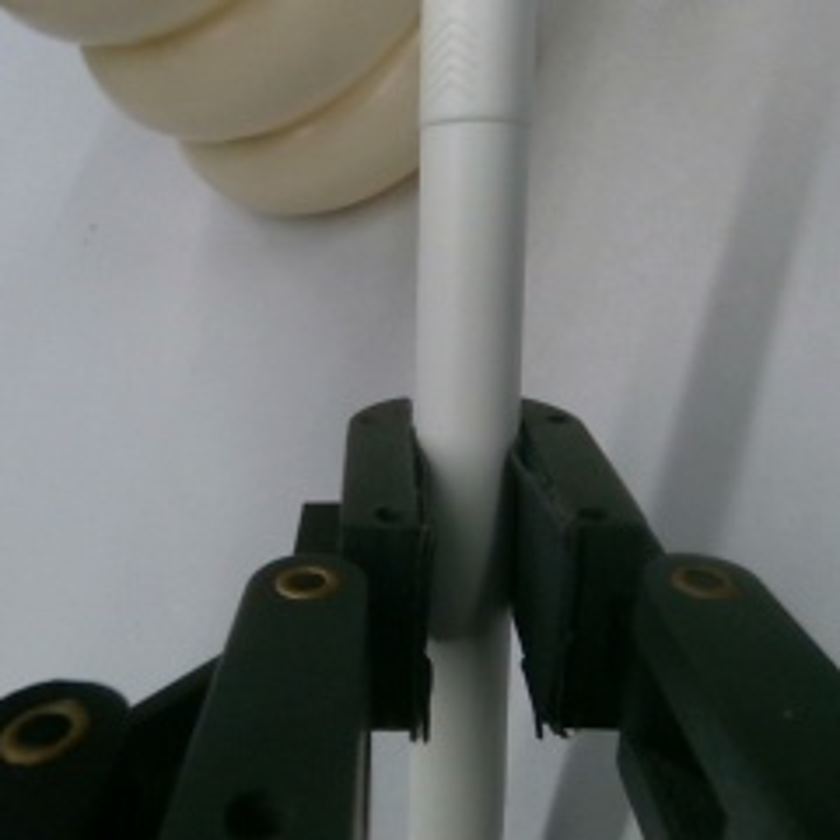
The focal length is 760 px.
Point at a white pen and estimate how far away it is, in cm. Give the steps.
Position in the image: (474, 316)
Endpoints: (414, 418), (519, 420)
Size in the image = √((519 - 414)² + (420 - 418)²) = 105 px
Physical size ≈ 1.3 cm
Depth = focal length · physical size / size in the image = 760 · 1.3 / 105 = 9.4 cm
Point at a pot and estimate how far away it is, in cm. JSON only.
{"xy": [267, 106], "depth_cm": 16.3}
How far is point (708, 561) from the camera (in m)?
0.07
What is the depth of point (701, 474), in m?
0.14
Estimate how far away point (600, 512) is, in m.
0.08
